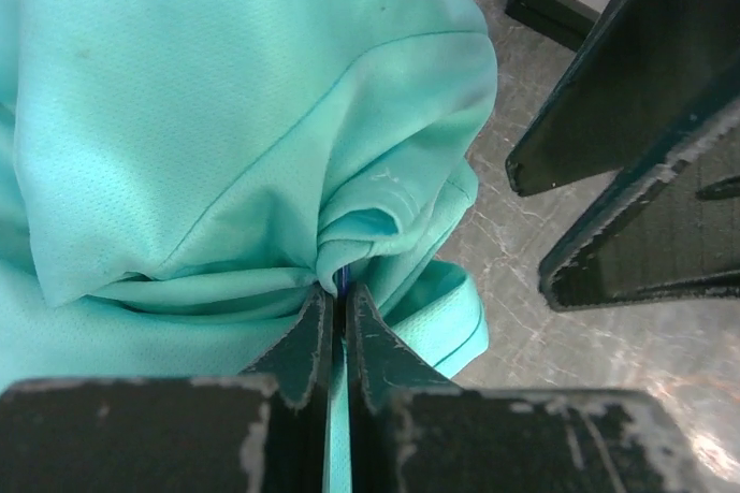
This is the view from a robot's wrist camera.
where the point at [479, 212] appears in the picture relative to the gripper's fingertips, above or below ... Above.
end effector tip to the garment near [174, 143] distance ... 6.7 centimetres.
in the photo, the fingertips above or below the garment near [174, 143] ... Below.
